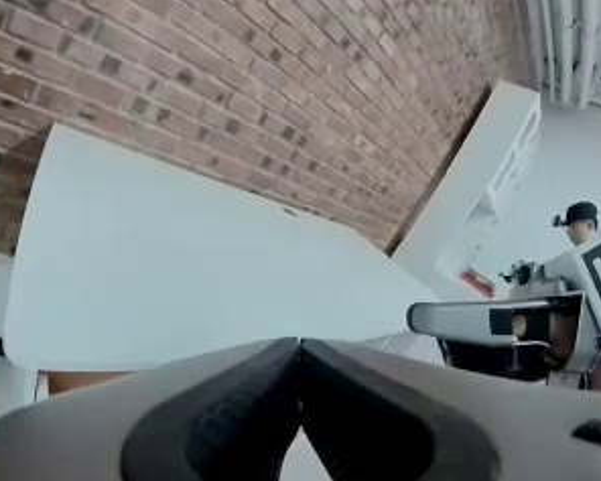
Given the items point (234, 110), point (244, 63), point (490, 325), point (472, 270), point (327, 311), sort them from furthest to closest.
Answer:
point (472, 270) > point (234, 110) > point (244, 63) > point (327, 311) > point (490, 325)

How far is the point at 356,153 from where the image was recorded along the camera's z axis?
1219 mm

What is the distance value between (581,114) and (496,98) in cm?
157.7

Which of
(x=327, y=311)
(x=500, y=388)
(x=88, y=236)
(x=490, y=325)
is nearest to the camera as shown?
(x=500, y=388)

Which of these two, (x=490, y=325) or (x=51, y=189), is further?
(x=51, y=189)

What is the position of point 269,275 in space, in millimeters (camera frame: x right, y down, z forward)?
(-59, 66, 581)

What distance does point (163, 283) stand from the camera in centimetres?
38.4

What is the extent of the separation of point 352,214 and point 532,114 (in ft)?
4.24

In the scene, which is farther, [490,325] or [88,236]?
[88,236]

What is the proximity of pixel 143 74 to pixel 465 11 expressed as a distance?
1449 millimetres

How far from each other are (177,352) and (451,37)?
5.224 feet

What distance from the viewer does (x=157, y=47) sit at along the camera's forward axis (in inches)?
23.03

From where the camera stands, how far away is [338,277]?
0.77m

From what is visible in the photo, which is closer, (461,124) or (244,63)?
(244,63)

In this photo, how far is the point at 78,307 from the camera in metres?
0.27

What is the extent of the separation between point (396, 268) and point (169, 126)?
968 millimetres

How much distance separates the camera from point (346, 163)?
1218mm

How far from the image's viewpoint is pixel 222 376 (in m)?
0.08

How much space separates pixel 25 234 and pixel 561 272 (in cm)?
52.4

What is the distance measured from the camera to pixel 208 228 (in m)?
0.60

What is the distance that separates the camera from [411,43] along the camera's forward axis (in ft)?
3.38

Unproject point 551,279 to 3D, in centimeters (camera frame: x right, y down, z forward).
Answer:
(20.9, 3.9, 21.9)

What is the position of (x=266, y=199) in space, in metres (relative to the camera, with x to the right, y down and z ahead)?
(-0.118, -0.141, 1.059)
